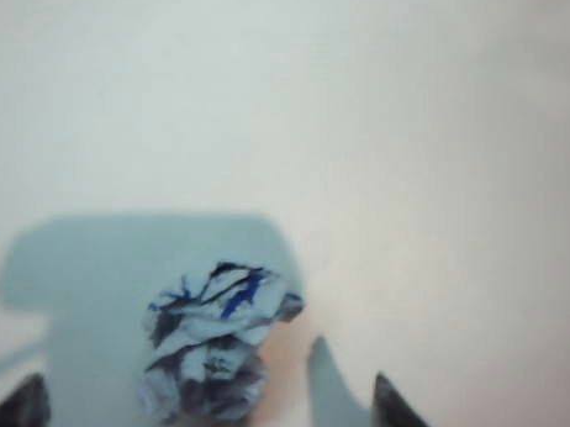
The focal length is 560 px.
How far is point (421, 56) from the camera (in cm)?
17.8
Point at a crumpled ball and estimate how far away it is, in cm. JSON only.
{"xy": [215, 342], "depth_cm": 13.3}
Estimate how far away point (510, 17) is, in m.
0.179
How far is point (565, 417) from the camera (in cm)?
15.2
